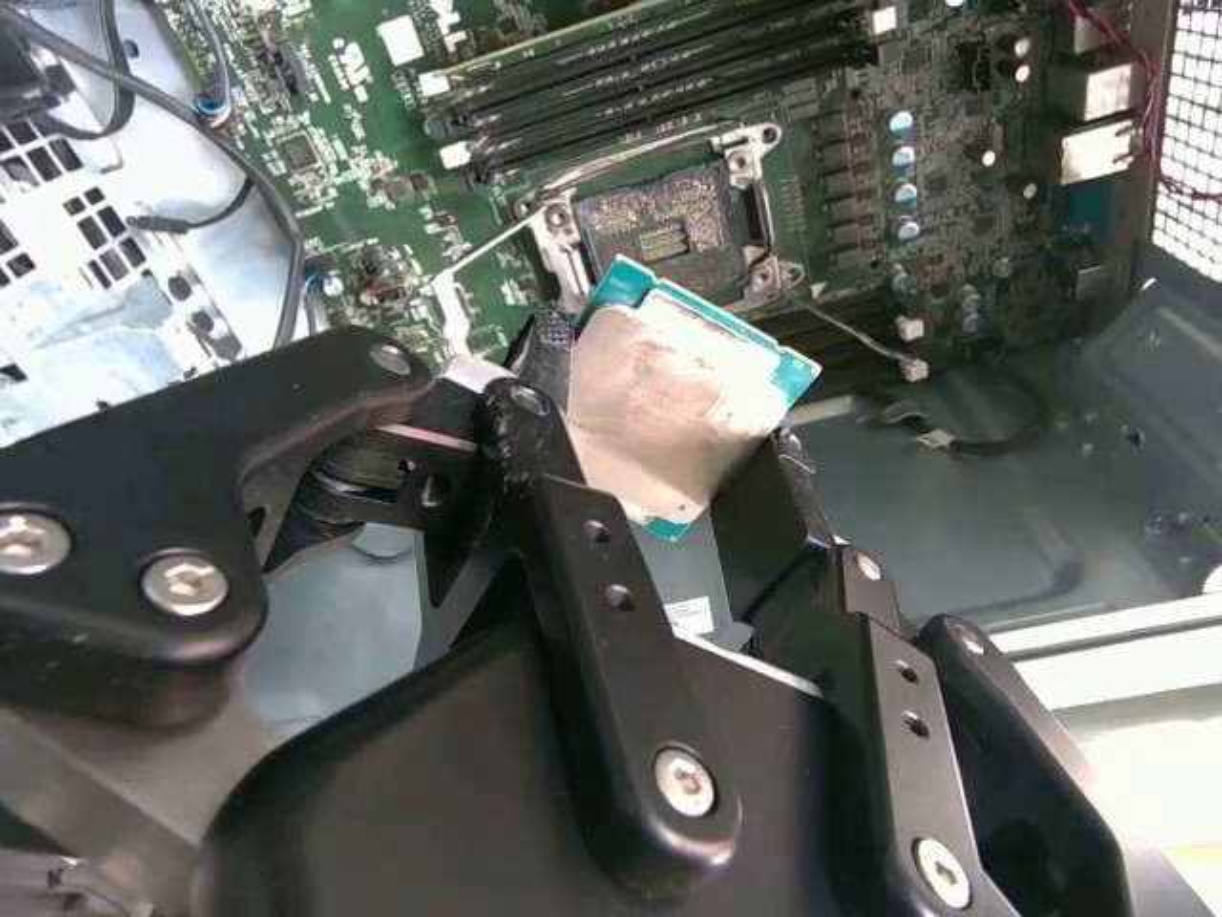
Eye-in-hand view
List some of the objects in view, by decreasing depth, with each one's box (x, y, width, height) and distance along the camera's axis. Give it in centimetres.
black cable: [861, 363, 191, 95]; 31.9 cm
black cable: [128, 178, 126, 57]; 29.8 cm
green motherboard: [204, 0, 875, 367]; 28.4 cm
black cable: [34, 0, 102, 141]; 25.9 cm
black cable: [185, 0, 48, 117]; 25.6 cm
red cable: [1062, 0, 160, 201]; 23.1 cm

